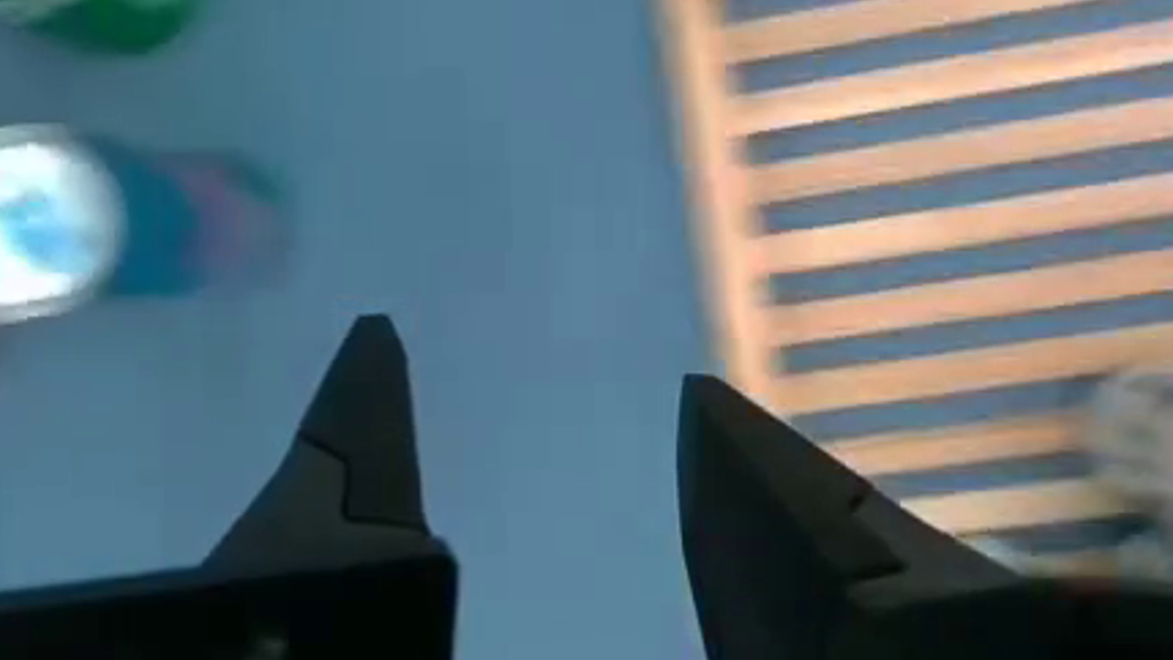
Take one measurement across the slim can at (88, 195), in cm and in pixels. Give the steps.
Physical size ≈ 4.3 cm
Endpoints: (79, 140), (105, 296)
Size in pixels = sqrt((105 - 79)^2 + (296 - 140)^2) = 158 px
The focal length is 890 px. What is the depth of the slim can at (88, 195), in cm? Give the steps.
Depth = focal length * physical size / size in pixels = 890 * 4.3 / 158 = 24.2 cm
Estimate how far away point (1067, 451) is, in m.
0.325
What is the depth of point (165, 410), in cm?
37.0
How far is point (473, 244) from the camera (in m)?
0.352
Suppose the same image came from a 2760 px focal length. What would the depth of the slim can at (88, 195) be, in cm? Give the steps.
Depth = focal length * physical size / size in pixels = 2760 * 4.3 / 158 = 75.1 cm
